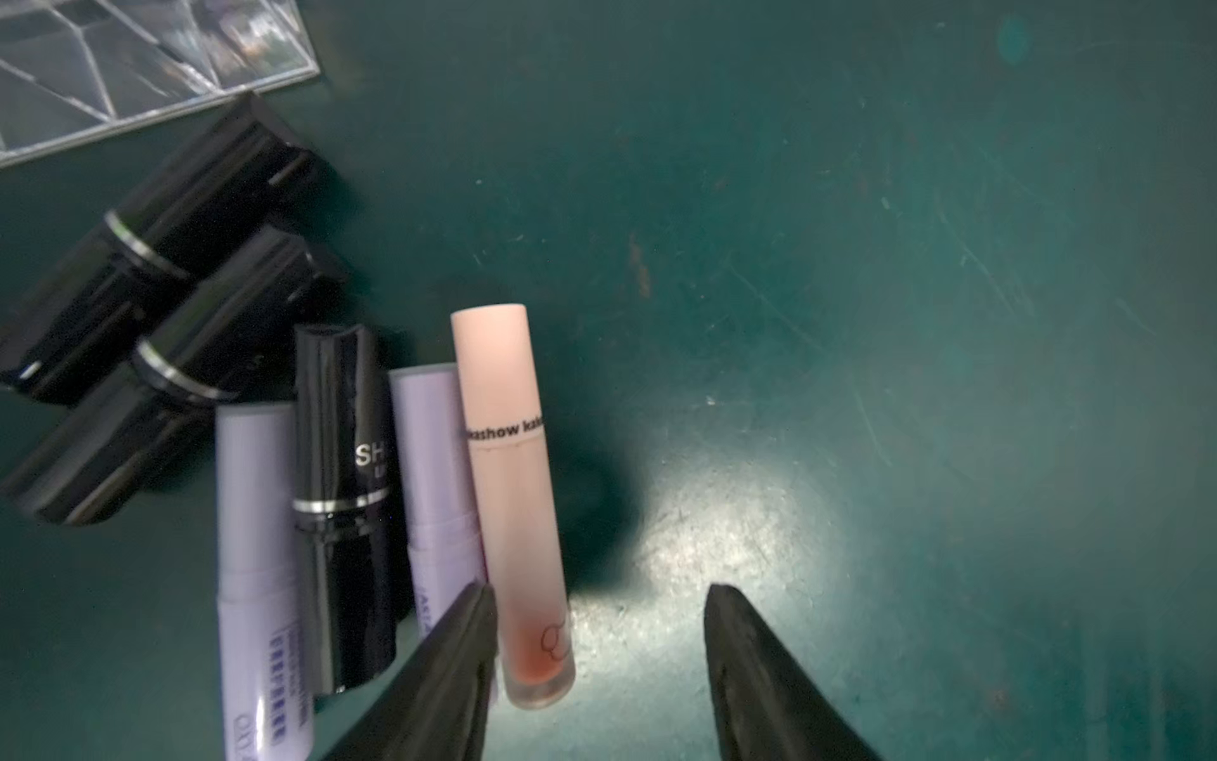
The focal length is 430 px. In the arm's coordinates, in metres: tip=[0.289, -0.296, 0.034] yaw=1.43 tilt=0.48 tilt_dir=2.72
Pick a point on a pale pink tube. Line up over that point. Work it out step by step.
Pale pink tube: pixel (511, 502)
Where the gripper would land: (588, 555)
Offset right in the picture ≈ -0.020 m
Offset up in the picture ≈ 0.019 m
Picture right, in the arm's axes = (cos(yaw), sin(yaw)) = (cos(1.43), sin(1.43)) = (0.140, 0.990)
Picture up, in the arm's axes = (-sin(yaw), cos(yaw)) = (-0.990, 0.140)
Move = offset right × picture right + offset up × picture up = -0.020 × (0.140, 0.990) + 0.019 × (-0.990, 0.140) = (-0.022, -0.017) m
Goal = tip + move = (0.289, -0.296) + (-0.022, -0.017) = (0.267, -0.313) m
Length of the move = √((-0.022)² + (-0.017)²) = 0.028 m
Lined up to begin with (within 0.02 m)? 0.028 ≥ 0.02, so no
